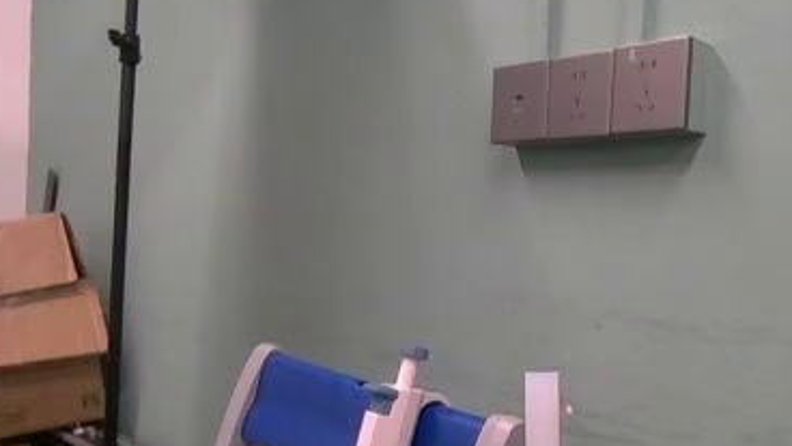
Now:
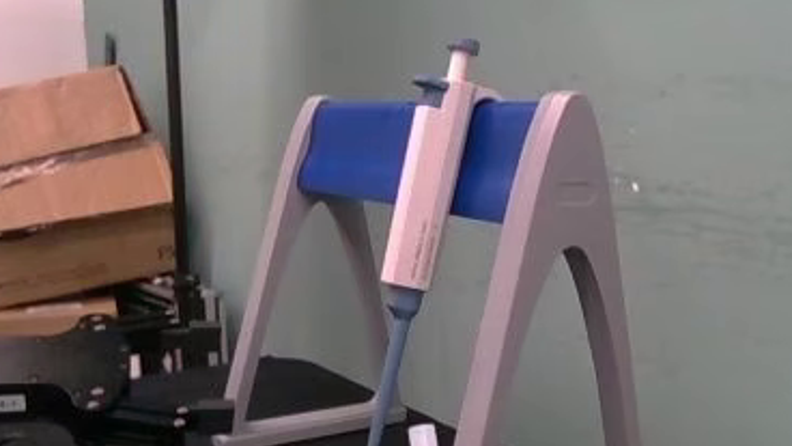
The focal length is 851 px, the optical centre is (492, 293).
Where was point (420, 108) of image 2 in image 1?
[370, 414]
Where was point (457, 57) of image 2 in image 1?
[407, 363]
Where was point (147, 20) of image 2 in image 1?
[94, 165]
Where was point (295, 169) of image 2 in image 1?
[240, 419]
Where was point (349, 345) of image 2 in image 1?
out of view
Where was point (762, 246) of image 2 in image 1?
out of view
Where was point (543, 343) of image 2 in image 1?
out of view
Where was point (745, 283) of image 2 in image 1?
out of view
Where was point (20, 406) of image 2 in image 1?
out of view
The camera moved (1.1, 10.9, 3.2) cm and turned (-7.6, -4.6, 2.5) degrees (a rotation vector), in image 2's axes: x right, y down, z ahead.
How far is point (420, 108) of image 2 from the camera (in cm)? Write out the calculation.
In image 1: (370, 414)
Lens distortion: small
Corrected for the turn = (370, 414) rotated by (7.6, 4.6, -2.5) degrees = (443, 303)
Parallax in y = 303 - 108 = 195 px
Pixels from centre = 303 - 293 = 10 px
Depth = (focal length * move down - pixels from centre * move ahead) / parallax = (851 * 10.9 - 10 * 3.2) / 195 = (9275.9 - 32) / 195 = 9243.9 / 195 = 47.4 cm
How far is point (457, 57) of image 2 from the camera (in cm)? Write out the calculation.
In image 1: (407, 363)
Lens distortion: small
Corrected for the turn = (407, 363) rotated by (7.6, 4.6, -2.5) degrees = (476, 252)
Parallax in y = 252 - 57 = 195 px
Pixels from centre = 252 - 293 = -41 px
Depth = (focal length * move down - pixels from centre * move ahead) / parallax = (851 * 10.9 - (-41) * 3.2) / 195 = (9275.9 - (-131.2)) / 195 = 9407.1 / 195 = 48.2 cm
